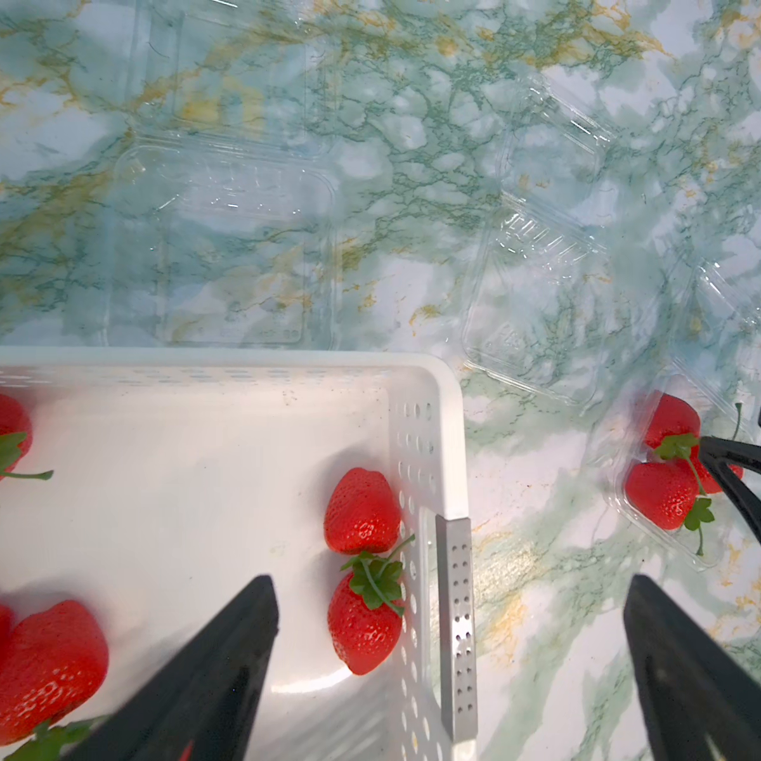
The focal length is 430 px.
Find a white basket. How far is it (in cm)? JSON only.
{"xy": [200, 448], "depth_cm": 21.9}
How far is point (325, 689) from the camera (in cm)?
22.7
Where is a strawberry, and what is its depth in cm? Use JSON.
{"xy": [48, 669], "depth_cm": 17.3}
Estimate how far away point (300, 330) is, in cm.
24.3
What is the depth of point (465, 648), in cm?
17.6
